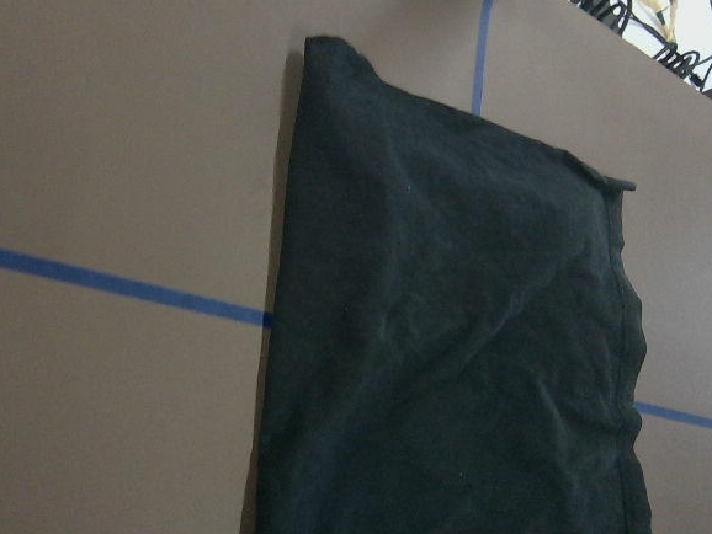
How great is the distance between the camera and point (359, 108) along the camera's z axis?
0.401 m

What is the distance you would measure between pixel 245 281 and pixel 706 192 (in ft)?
1.877

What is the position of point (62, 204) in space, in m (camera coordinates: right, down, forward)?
(-0.157, -0.033, 0.306)

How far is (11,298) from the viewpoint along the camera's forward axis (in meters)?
0.285

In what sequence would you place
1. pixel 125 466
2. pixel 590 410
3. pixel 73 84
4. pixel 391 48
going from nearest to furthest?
pixel 125 466
pixel 73 84
pixel 391 48
pixel 590 410

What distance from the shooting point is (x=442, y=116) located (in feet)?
1.513

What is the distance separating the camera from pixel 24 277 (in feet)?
0.951

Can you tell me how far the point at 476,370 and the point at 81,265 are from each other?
0.920 feet

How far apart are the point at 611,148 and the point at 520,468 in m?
0.337

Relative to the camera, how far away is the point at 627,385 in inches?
20.33

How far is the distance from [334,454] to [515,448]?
159 mm

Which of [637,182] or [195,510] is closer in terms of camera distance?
[195,510]

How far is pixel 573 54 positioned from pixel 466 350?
337 mm

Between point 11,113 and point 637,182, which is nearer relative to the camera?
point 11,113

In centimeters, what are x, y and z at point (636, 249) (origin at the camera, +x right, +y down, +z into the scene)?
(28.0, -1.8, 57.4)

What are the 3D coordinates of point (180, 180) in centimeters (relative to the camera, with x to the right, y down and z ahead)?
(-10.5, -5.2, 34.2)

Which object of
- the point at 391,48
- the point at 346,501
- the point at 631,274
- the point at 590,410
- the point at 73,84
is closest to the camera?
the point at 73,84

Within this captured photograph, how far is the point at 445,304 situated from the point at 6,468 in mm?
290

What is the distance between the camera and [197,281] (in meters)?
0.335

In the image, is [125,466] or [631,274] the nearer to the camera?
[125,466]

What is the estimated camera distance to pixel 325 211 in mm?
376

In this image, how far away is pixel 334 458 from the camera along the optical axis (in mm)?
354

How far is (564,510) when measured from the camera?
1.473 ft
